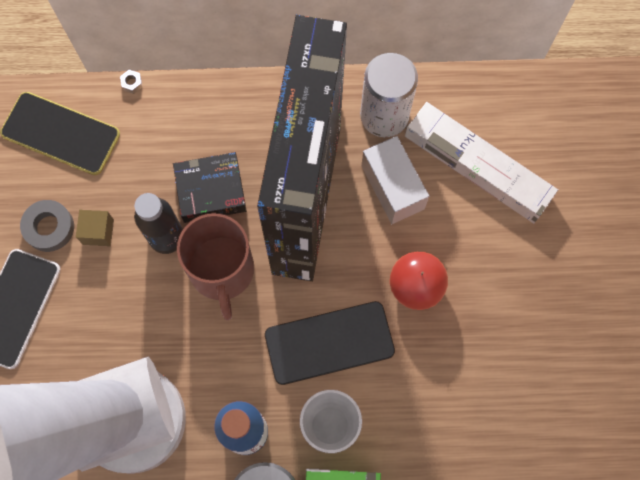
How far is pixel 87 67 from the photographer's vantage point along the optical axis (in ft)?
6.079

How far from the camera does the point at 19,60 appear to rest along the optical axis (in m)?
1.949

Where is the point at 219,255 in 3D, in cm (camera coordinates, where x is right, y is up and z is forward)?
(-13.0, -2.0, 116.2)

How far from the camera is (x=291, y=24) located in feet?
5.610

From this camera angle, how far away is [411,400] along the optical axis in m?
1.117

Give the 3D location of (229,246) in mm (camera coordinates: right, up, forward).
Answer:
(-117, -8, 1165)

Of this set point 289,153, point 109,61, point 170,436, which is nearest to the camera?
point 289,153

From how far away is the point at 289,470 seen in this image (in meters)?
1.094

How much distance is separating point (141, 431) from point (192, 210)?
30.7 cm

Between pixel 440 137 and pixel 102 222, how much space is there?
44.8 cm

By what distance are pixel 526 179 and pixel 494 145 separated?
0.076 meters

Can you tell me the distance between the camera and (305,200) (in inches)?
34.60

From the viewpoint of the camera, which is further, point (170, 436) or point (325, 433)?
point (325, 433)

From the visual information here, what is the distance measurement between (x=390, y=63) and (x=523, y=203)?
0.811ft

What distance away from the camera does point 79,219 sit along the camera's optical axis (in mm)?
1140

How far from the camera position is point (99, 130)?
120.3cm

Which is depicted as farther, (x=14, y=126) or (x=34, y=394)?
(x=14, y=126)
